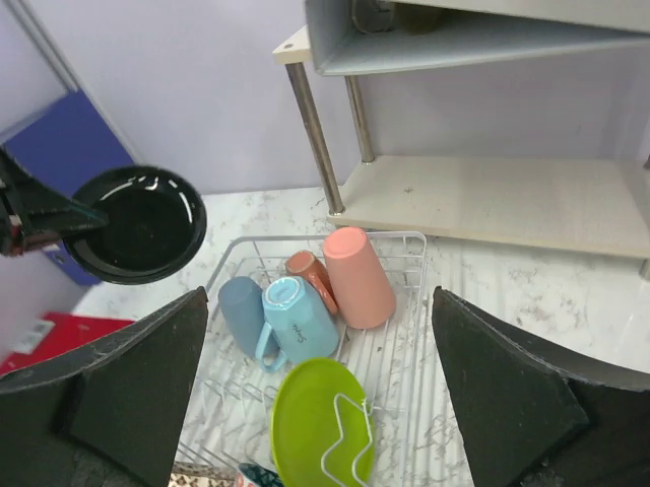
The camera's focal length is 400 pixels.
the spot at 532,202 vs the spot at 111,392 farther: the spot at 532,202
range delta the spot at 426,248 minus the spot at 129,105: -0.200 m
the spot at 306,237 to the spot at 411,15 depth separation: 0.298 m
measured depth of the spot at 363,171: 0.774 m
